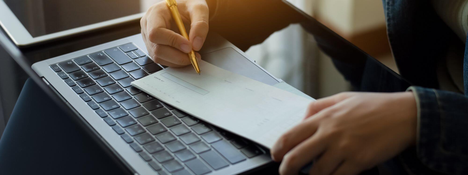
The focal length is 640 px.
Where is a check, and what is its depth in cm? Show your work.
Location: (228, 101)
Endpoints: (131, 83), (301, 119)
Size in the image = sqrt((301 - 131)**2 + (119 - 83)**2) = 174 px
True size ~ 20.2 cm
Distance from the camera = focal length * true size / size in the image = 640 * 20.2 / 174 = 74.3 cm
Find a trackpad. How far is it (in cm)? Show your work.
Location: (237, 65)
Endpoints: (202, 55), (278, 82)
Size in the image = sqrt((278 - 202)**2 + (82 - 55)**2) = 81 px
True size ~ 10.6 cm
Distance from the camera = focal length * true size / size in the image = 640 * 10.6 / 81 = 83.8 cm
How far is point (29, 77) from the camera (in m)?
0.835
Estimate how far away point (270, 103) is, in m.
0.723
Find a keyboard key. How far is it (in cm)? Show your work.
Location: (228, 151)
Endpoints: (214, 142), (243, 160)
Size in the image = sqrt((243 - 214)**2 + (160 - 142)**2) = 34 px
True size ~ 3.5 cm
Distance from the camera = focal length * true size / size in the image = 640 * 3.5 / 34 = 65.9 cm
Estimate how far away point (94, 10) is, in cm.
99.8
